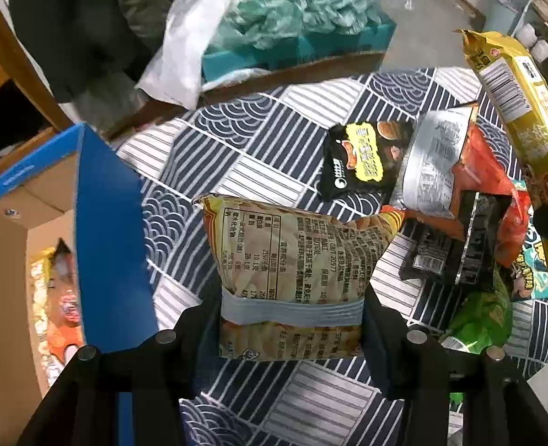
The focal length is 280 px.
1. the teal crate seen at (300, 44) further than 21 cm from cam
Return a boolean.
true
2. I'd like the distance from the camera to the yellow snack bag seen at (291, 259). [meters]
0.090 m
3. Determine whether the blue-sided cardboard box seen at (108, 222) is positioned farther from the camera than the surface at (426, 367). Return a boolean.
true
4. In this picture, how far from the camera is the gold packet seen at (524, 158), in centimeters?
10.8 cm
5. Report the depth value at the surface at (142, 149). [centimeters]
29.0 cm
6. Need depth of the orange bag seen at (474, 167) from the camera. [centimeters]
23.9 cm
